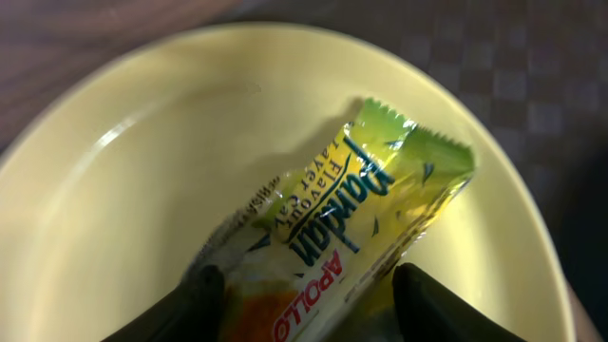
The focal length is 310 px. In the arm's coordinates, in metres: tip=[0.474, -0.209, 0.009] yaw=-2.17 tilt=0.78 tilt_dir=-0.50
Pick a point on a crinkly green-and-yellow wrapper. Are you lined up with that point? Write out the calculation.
Crinkly green-and-yellow wrapper: pixel (328, 223)
Where the gripper would land if lowered vertically: (303, 281)
Offset right in the image ~ 0.009 m
Offset up in the image ~ 0.017 m
Image right, in the arm's axes = (cos(yaw), sin(yaw)) = (cos(-2.17), sin(-2.17)) = (-0.564, -0.826)
Image up, in the arm's axes = (-sin(yaw), cos(yaw)) = (0.826, -0.564)
Move = offset right * image right + offset up * image up = 0.009 * (-0.564, -0.826) + 0.017 * (0.826, -0.564) = (0.009, -0.017) m
Goal = tip + move = (0.474, -0.209) + (0.009, -0.017) = (0.483, -0.226) m
Distance to move = sqrt(0.009**2 + (-0.017)**2) = 0.019 m
Lined up (within 0.02 m)? 0.019 < 0.02, so yes
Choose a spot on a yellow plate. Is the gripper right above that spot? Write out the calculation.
Yellow plate: pixel (212, 112)
Where the gripper would land if lowered vertically: (303, 281)
Offset right in the image ~ -0.036 m
Offset up in the image ~ 0.062 m
Image right, in the arm's axes = (cos(yaw), sin(yaw)) = (cos(-2.17), sin(-2.17)) = (-0.564, -0.826)
Image up, in the arm's axes = (-sin(yaw), cos(yaw)) = (0.826, -0.564)
Move = offset right * image right + offset up * image up = -0.036 * (-0.564, -0.826) + 0.062 * (0.826, -0.564) = (0.072, -0.005) m
Goal = tip + move = (0.474, -0.209) + (0.072, -0.005) = (0.546, -0.214) m
Distance to move = sqrt(0.072**2 + (-0.005)**2) = 0.072 m
Lined up (within 0.02 m)? 0.072 >= 0.02, so no
